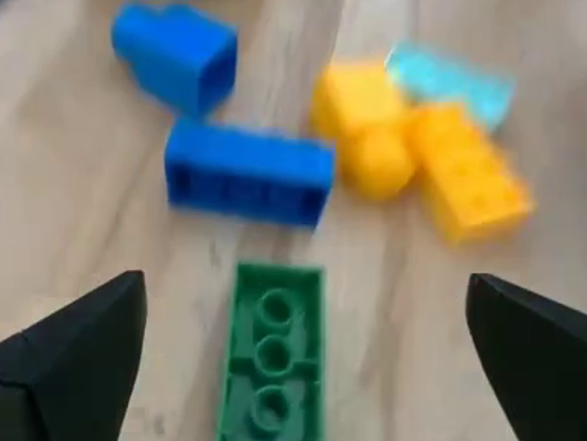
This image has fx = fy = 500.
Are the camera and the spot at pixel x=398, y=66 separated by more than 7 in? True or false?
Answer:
True
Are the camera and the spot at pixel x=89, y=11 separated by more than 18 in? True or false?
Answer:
False
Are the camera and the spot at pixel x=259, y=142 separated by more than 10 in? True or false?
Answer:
False
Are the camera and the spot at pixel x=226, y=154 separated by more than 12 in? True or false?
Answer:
False
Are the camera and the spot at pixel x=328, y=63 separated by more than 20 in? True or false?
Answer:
False
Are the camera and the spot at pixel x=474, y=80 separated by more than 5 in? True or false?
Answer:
True
